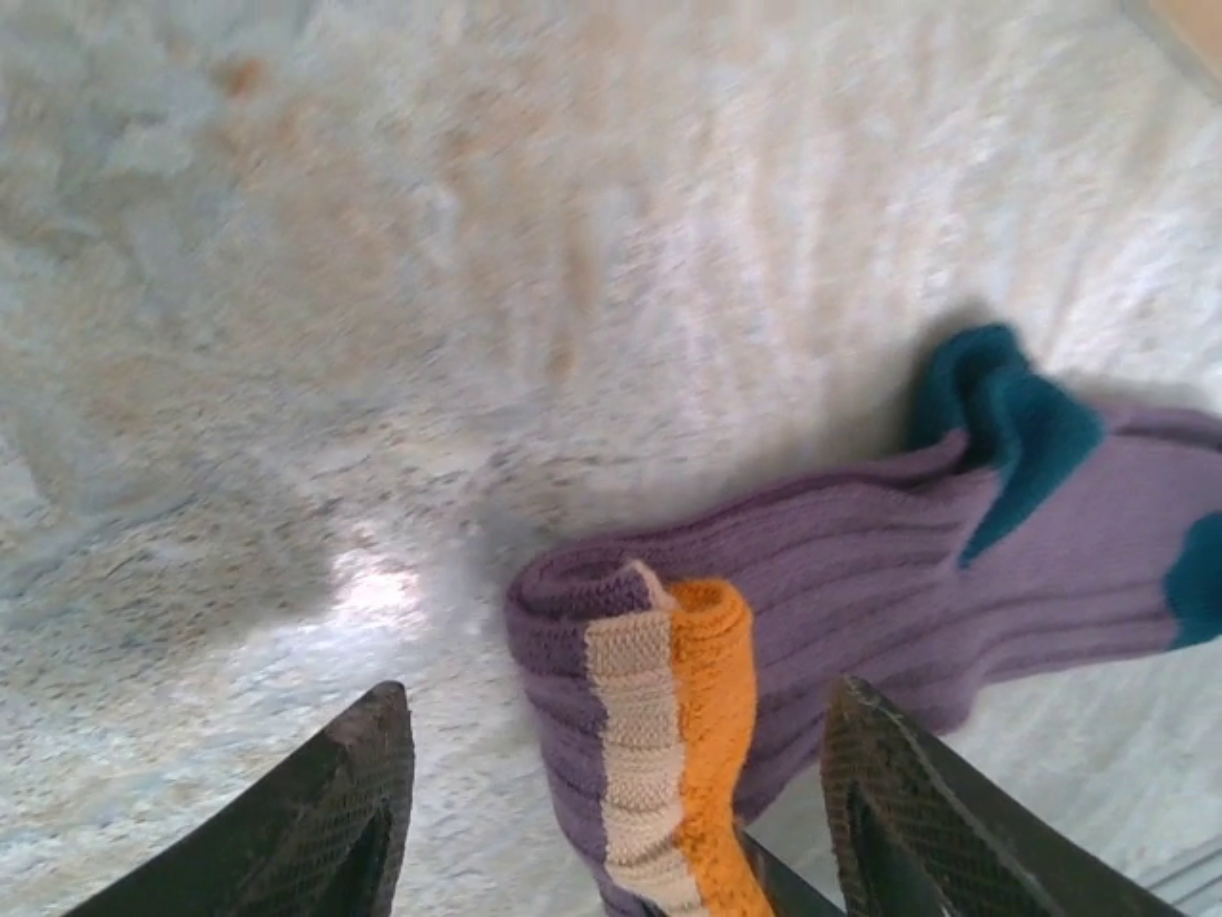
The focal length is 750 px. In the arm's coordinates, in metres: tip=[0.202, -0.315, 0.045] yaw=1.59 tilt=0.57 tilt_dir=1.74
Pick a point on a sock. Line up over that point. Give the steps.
Sock: at (1041, 535)
Going straight down, the gripper lands at: (548, 642)
Offset right in the image ≈ 0.152 m
Offset up in the image ≈ -0.032 m (as if seen from straight overhead; perspective puts the point's pixel above the landing spot)
Image right, in the arm's axes = (cos(yaw), sin(yaw)) = (cos(1.59), sin(1.59)) = (-0.019, 1.000)
Image up, in the arm's axes = (-sin(yaw), cos(yaw)) = (-1.000, -0.019)
Move = offset right * image right + offset up * image up = 0.152 * (-0.019, 1.000) + (-0.032) * (-1.000, -0.019) = (0.029, 0.153) m
Target = tip + move = (0.202, -0.315) + (0.029, 0.153) = (0.231, -0.162) m
Distance to move = sqrt(0.029^2 + 0.153^2) = 0.156 m
Lined up before moving (within 0.02 m)? 0.156 >= 0.02, so no
